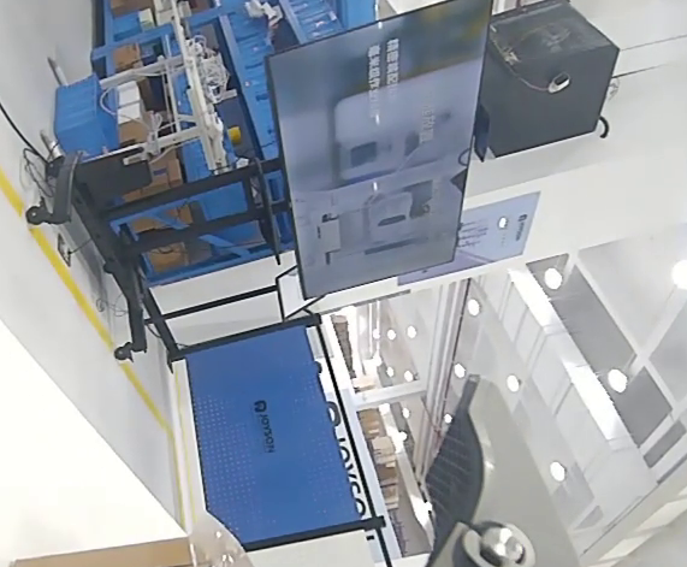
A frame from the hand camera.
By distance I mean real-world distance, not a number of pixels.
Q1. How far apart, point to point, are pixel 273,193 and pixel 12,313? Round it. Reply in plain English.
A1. It's about 1.5 m.

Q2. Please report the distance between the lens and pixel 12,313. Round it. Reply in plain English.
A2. Approximately 1.7 m.

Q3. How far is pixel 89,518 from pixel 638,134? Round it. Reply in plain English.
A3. I get 4.1 m.

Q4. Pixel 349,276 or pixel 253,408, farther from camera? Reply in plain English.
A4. That's pixel 253,408.

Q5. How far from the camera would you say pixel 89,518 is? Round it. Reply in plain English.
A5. About 0.5 m from the camera.

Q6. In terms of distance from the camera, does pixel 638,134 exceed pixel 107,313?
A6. Yes.

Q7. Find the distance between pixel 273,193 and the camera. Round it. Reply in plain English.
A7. Approximately 3.0 m.

